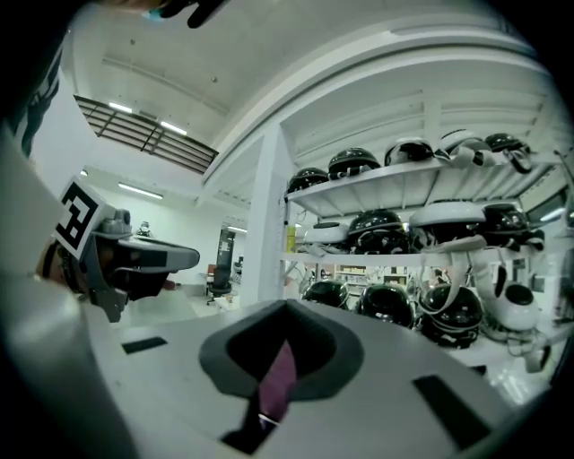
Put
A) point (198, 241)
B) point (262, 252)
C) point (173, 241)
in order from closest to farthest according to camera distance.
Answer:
point (262, 252) → point (173, 241) → point (198, 241)

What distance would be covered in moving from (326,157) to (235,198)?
244.9cm

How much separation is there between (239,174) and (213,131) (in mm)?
4644

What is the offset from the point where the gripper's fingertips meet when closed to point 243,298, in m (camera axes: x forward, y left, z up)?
(0.777, 0.305, -0.430)

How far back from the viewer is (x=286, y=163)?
3.607ft

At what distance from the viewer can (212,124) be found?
405.4 centimetres

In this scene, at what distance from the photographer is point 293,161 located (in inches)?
46.52

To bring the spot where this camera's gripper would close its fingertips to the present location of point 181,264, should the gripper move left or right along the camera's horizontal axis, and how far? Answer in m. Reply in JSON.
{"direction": "left", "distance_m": 0.115}

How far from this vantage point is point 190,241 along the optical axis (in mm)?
3487

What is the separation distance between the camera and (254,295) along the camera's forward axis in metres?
0.817

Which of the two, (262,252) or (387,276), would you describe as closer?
(262,252)

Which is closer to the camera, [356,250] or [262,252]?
[356,250]

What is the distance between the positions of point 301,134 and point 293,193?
797 millimetres

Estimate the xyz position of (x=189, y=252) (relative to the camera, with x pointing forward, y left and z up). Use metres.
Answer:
(0.139, 0.115, -0.025)

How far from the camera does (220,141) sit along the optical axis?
13.031 ft

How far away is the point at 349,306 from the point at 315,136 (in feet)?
6.032

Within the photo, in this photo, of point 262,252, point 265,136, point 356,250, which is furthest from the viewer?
point 265,136

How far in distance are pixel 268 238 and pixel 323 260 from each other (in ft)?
1.305

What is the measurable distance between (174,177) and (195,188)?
20.91 inches

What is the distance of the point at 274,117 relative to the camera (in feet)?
3.884

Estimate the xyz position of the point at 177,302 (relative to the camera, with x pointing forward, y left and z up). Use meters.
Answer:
(2.104, 2.232, -1.443)

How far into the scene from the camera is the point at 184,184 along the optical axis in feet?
8.237

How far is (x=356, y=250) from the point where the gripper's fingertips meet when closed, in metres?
0.591

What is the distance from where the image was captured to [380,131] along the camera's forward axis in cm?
118.0

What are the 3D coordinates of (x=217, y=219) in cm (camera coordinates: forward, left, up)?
(414.1, 228.8, 40.5)

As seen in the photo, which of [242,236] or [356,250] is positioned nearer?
[356,250]

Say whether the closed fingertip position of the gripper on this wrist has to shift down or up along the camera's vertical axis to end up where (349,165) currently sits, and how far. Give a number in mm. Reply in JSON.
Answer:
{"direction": "up", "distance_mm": 399}
